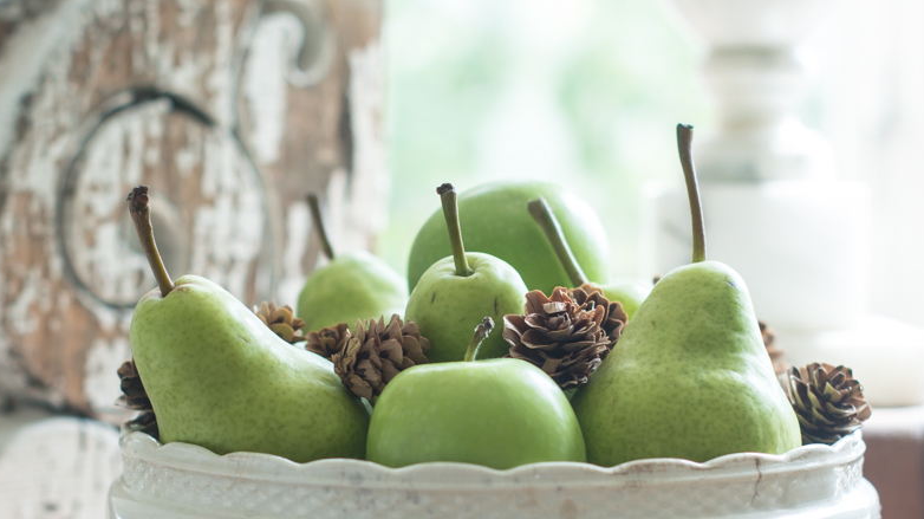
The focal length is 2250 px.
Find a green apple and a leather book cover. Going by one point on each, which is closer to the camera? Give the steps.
Green apple: at (474, 416), depth ≈ 72.9 cm
Leather book cover: at (904, 490), depth ≈ 104.3 cm
Compare the depths: 72.9 < 104.3
Closer to the camera: green apple
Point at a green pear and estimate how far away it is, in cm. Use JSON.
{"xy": [687, 369], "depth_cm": 76.0}
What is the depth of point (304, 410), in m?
0.769
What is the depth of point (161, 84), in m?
1.067
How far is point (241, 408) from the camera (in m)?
0.765
